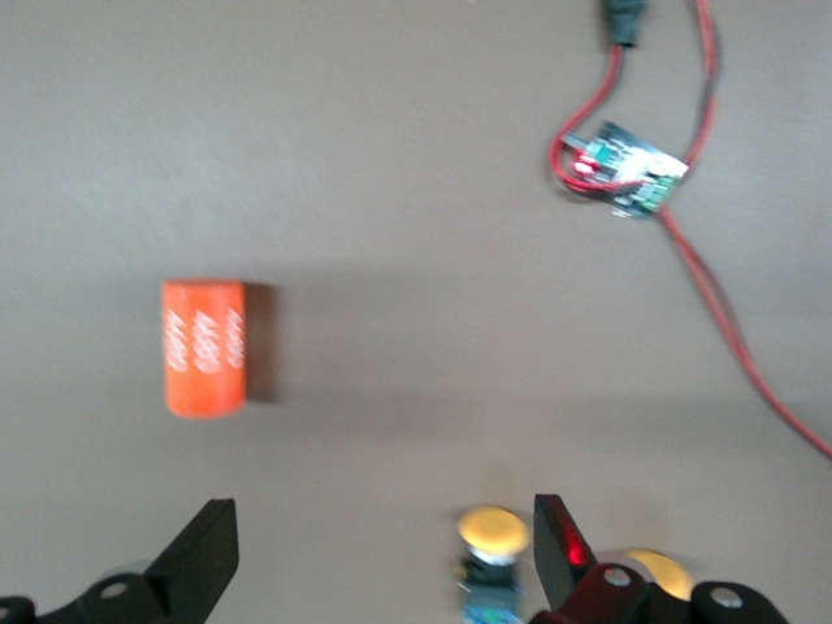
xyz of the orange cylinder relative to the camera, in centimeters, axes x right, y up, z forward.
(-12.6, 0.4, 29.3)

Write the position of the yellow button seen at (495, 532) relative to the camera as x, y, z, in centimeters, using the axes x right, y up, z forward.
(4.7, -13.2, 31.0)

